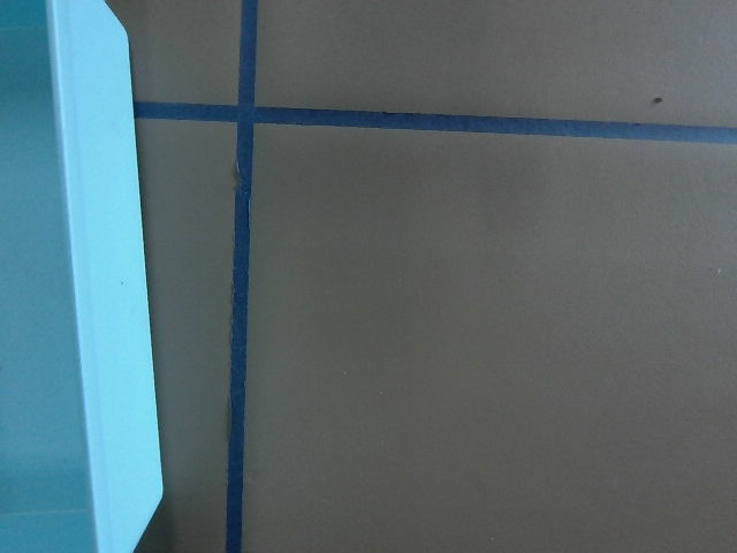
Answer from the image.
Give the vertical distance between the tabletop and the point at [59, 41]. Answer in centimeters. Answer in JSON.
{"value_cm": 10.3}
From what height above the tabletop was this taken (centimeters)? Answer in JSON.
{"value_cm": 33.9}
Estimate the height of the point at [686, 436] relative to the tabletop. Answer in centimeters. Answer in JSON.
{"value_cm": 0.0}
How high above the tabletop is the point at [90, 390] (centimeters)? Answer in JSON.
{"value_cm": 10.1}
